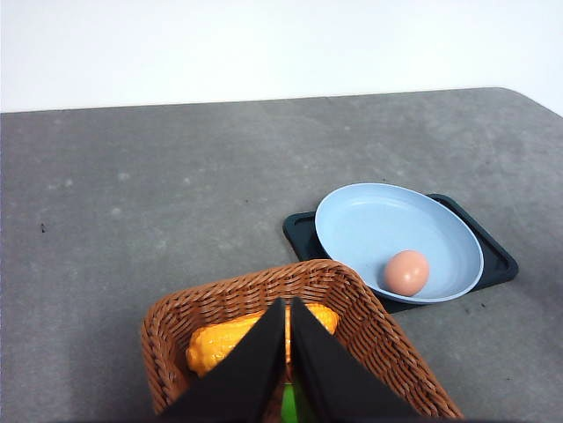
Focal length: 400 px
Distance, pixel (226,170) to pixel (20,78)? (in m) 0.340 m
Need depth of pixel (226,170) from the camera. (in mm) 591 mm
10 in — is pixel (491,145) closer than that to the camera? nope
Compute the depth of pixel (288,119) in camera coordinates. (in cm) 74.7 cm
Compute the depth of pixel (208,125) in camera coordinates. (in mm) 685 mm
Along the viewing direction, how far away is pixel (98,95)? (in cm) 66.5 cm
